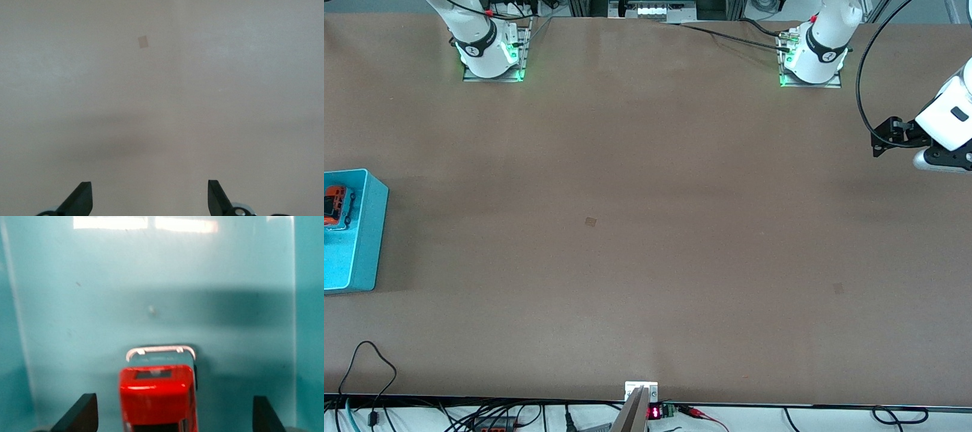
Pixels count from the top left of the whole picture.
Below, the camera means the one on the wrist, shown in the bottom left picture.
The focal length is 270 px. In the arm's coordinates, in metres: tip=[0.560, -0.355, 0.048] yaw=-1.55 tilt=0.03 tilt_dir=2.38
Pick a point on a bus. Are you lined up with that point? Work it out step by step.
Bus: at (157, 414)
Spot straight below the gripper: (177, 402)
Offset right in the picture: about -0.010 m
Offset up in the picture: about -0.001 m
Picture right, in the arm's axes = (cos(yaw), sin(yaw)) = (cos(-1.55), sin(-1.55)) = (0.021, -1.000)
Picture up, in the arm's axes = (-sin(yaw), cos(yaw)) = (1.000, 0.021)
Move = offset right * picture right + offset up * picture up = -0.010 * (0.021, -1.000) + (-0.001) * (1.000, 0.021) = (-0.001, 0.010) m
Goal = tip + move = (0.560, -0.355) + (-0.001, 0.010) = (0.559, -0.345) m
Length of the move = sqrt((-0.001)^2 + 0.010^2) = 0.010 m
Lined up (within 0.02 m)? 0.010 < 0.02, so yes
